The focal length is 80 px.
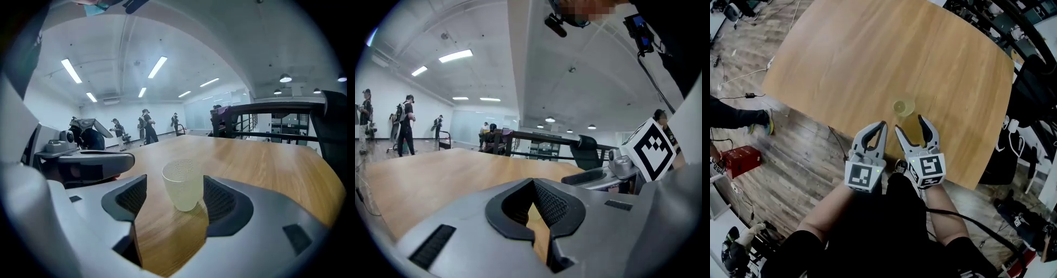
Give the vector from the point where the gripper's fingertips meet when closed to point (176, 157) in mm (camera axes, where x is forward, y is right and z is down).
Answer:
(371, 24, 66)

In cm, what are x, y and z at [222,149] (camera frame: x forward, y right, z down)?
(46.1, 29.7, 7.7)

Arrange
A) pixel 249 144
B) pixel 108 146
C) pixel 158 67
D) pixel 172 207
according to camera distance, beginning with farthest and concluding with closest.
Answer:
pixel 108 146
pixel 158 67
pixel 249 144
pixel 172 207

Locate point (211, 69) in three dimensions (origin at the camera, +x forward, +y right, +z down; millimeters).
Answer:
(3654, 2156, -3866)

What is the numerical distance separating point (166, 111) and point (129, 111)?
2.802 metres

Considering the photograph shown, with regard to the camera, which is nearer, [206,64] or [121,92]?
[206,64]

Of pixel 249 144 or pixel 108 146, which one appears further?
pixel 108 146

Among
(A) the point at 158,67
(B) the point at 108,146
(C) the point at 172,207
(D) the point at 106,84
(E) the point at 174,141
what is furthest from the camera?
(B) the point at 108,146

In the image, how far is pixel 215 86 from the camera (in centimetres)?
452.4

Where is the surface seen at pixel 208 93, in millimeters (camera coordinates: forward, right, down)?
(5047, 2386, -3023)

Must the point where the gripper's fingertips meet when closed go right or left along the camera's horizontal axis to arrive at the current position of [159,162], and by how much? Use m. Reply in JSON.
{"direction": "left", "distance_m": 0.078}

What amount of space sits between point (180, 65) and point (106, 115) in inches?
212.03

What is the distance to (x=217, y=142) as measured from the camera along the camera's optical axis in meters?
0.619

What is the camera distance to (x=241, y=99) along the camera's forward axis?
3758 mm

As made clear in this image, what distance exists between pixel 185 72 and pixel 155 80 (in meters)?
1.794

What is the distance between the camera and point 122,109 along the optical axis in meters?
4.949

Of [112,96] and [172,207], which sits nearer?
[172,207]

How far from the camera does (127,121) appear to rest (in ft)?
17.137

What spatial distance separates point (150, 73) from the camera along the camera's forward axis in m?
2.511

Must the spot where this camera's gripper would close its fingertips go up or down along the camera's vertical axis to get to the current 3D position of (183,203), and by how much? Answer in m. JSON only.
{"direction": "down", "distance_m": 0.088}

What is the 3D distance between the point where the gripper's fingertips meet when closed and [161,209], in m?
0.151

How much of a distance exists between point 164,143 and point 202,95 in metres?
5.918

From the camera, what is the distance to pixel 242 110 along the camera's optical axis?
1.925 feet

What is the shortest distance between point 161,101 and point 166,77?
2.063 m

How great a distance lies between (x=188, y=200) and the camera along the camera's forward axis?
0.142 m

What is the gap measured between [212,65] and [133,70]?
12.968 ft

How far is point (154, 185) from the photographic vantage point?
0.270 m
